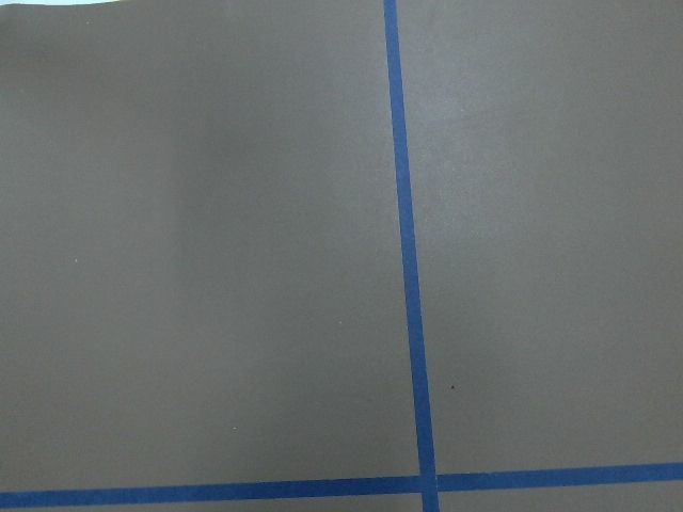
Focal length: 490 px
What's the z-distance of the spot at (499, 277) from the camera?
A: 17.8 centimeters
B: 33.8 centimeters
B
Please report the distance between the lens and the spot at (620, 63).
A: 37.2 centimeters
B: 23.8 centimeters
A
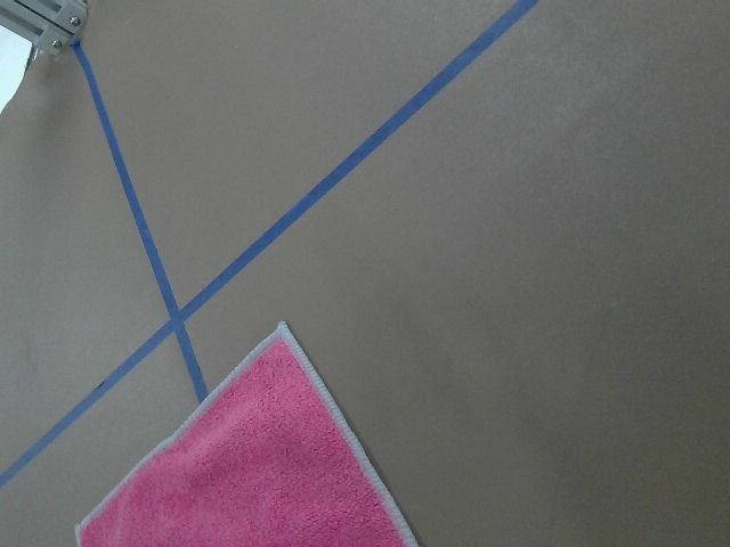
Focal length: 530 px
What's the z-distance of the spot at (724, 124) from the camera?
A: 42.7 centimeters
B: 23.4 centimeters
B
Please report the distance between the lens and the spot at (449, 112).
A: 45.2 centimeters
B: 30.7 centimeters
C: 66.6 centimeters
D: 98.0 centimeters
B
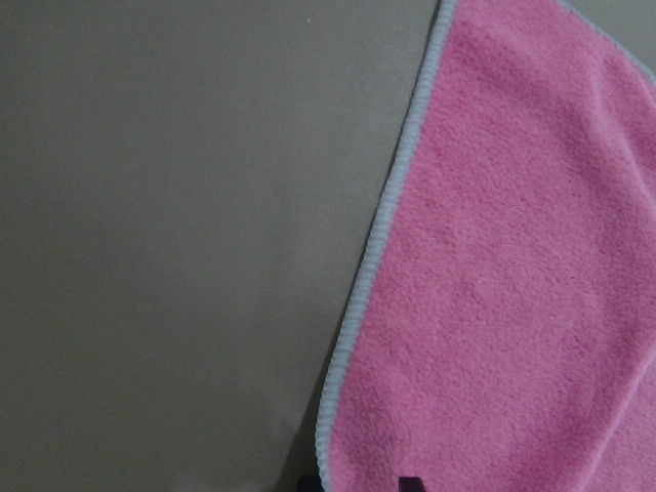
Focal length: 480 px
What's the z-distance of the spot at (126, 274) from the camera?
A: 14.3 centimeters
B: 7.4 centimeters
A
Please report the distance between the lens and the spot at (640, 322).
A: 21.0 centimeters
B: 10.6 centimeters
A
